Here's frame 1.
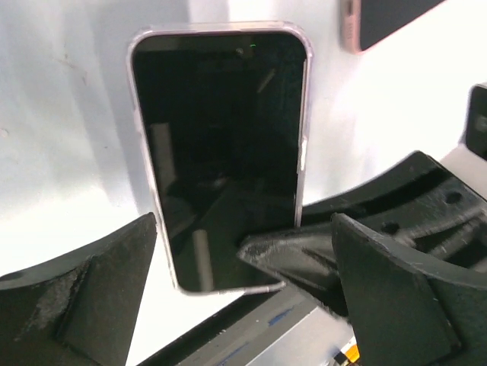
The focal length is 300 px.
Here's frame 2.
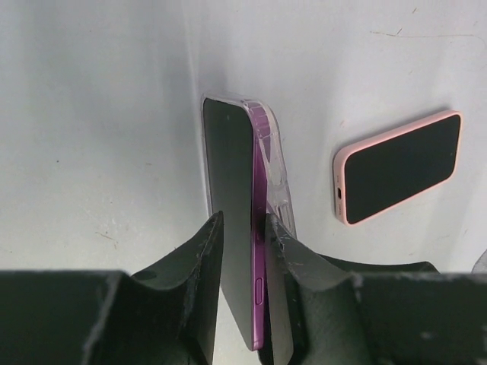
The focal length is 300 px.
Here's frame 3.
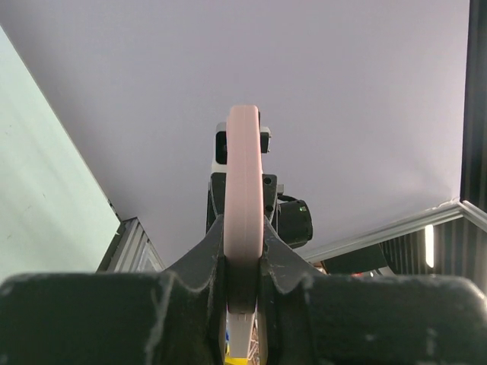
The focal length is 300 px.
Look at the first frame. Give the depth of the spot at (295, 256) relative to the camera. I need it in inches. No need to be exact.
7 in

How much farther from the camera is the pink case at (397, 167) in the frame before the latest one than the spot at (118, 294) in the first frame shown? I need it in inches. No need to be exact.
6 in

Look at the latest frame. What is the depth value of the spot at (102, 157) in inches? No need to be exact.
28 in

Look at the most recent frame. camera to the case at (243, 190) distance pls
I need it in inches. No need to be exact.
4 in

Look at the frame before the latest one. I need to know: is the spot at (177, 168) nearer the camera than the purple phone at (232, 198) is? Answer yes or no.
no

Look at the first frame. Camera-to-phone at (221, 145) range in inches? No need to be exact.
5 in

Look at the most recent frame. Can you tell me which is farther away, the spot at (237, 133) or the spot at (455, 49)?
the spot at (455, 49)

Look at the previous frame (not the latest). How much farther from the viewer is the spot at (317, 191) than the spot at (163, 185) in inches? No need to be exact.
2 in

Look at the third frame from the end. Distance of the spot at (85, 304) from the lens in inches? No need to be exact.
3 in

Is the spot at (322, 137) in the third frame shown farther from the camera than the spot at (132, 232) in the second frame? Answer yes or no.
yes

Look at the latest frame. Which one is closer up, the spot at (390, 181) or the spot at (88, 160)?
the spot at (88, 160)

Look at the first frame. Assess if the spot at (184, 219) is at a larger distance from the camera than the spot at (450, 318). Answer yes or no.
yes

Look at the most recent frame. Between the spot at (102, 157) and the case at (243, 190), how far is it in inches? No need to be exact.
28 in

